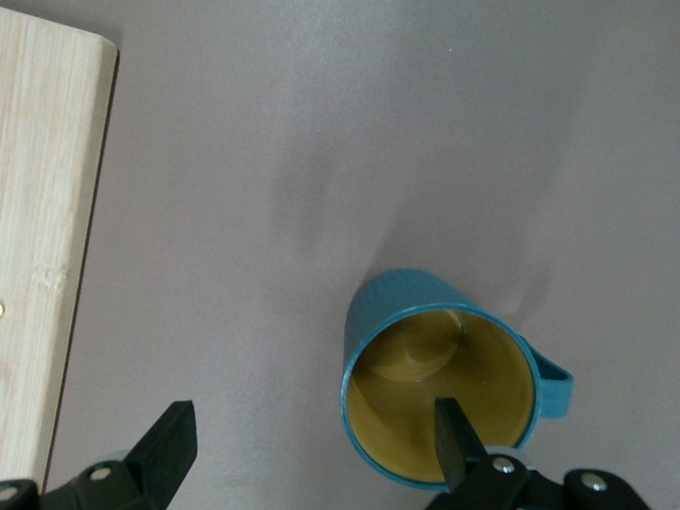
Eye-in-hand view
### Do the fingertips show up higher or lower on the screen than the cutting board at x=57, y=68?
lower

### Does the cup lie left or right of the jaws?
right

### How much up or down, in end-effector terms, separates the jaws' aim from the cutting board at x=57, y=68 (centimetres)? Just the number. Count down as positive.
-15

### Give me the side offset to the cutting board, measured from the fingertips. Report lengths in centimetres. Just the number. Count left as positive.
14

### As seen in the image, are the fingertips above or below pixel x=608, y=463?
above

